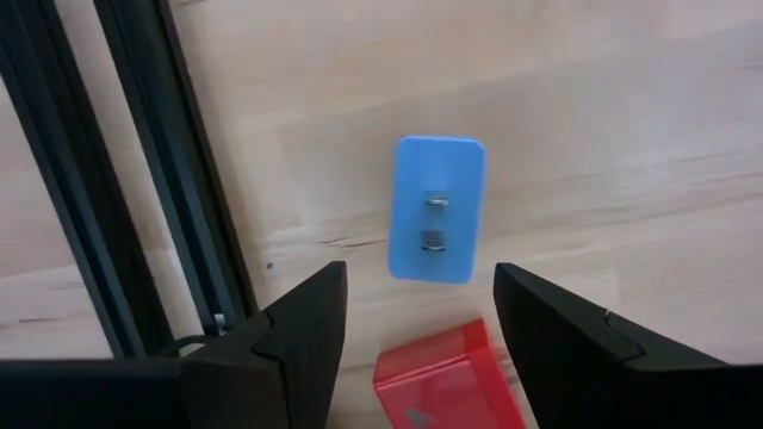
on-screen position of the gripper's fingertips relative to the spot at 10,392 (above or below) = Above.
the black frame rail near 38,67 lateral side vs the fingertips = Left.
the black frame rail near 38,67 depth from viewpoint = 174 millimetres.
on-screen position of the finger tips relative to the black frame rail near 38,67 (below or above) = Below.
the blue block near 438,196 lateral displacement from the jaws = Right 7 millimetres.
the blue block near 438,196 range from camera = 124 millimetres.
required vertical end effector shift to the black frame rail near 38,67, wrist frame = Up 61 millimetres.
